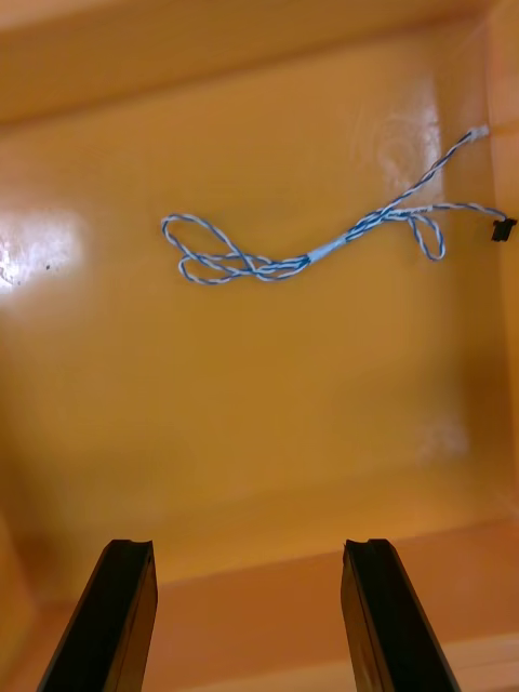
How far back from the lens is the spot at pixel column 491, row 124? -> That's 20.0 centimeters.
What is the depth value of the spot at pixel column 187, row 571? -> About 25.9 centimeters from the camera.
How far away does the spot at pixel column 333, row 76 sit from the point where this was shot? -> The depth is 19.8 centimeters.
For this image, determine the depth of the spot at pixel column 20, row 205. -> About 21.1 centimeters from the camera.
is the camera less than 50 centimeters away from the spot at pixel column 96, row 400
True or false? -> True.
What's the 3D distance the spot at pixel column 187, row 571 to the spot at pixel column 336, row 635? -> About 9.5 centimeters.
